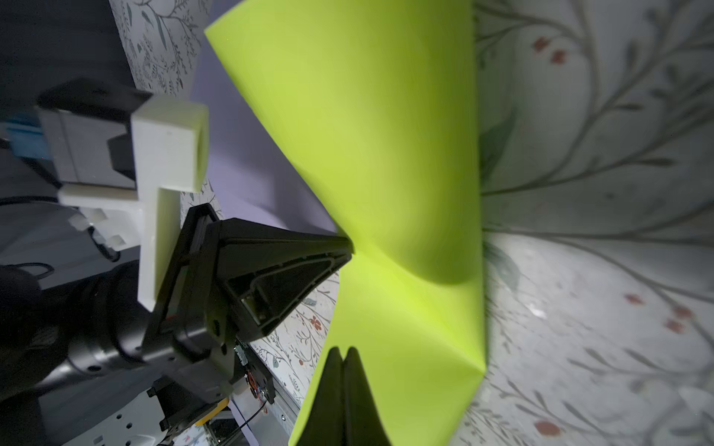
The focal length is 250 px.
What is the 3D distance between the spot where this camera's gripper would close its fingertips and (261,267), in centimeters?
6.3

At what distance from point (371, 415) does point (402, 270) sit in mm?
83

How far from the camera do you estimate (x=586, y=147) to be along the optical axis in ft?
0.259

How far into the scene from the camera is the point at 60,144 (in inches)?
3.26

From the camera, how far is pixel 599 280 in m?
0.087

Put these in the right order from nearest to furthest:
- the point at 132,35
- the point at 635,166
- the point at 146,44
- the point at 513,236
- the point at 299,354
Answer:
the point at 635,166
the point at 513,236
the point at 299,354
the point at 146,44
the point at 132,35

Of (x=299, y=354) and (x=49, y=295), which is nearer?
(x=49, y=295)

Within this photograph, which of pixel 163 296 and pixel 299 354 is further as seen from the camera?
pixel 299 354

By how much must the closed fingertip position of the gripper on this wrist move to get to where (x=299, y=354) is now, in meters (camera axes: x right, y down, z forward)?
(-0.057, 0.101, 0.205)

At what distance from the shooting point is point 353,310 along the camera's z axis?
0.184 meters

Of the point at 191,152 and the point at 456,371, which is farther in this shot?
the point at 456,371

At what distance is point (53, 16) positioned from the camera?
0.409m

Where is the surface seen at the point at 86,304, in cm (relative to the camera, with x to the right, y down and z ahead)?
(-13.6, 4.2, 13.0)

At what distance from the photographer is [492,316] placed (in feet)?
0.385

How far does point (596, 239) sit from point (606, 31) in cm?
5.8

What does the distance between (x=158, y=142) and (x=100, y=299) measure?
0.097 m

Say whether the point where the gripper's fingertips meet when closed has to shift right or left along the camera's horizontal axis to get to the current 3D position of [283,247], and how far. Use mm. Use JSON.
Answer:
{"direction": "left", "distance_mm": 36}

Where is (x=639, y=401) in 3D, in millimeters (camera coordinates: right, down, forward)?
(105, 61, 89)

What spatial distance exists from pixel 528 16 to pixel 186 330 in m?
0.162

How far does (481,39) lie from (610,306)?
3.86 inches

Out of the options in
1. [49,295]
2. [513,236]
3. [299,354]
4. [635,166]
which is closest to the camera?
[635,166]

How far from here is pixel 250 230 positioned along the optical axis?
0.144 m

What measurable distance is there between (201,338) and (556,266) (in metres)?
0.143

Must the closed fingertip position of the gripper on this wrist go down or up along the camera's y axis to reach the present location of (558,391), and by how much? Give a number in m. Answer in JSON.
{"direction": "down", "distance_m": 0.018}

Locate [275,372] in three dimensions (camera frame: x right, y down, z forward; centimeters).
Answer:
(-11.2, 22.8, 39.6)

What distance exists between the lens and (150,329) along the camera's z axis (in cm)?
10.6

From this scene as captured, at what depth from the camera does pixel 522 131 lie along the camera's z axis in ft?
0.292
